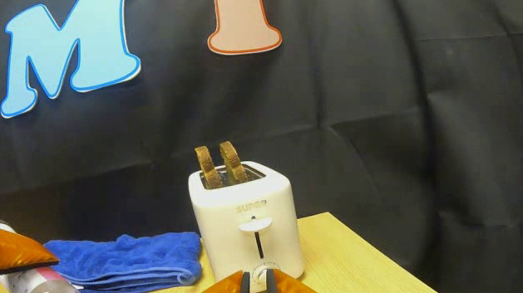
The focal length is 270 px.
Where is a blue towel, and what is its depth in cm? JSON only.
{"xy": [125, 266], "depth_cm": 37.1}
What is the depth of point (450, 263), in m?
0.41
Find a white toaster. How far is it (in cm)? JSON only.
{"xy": [244, 211], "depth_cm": 28.9}
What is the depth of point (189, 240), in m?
0.47
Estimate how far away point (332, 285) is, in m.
0.30
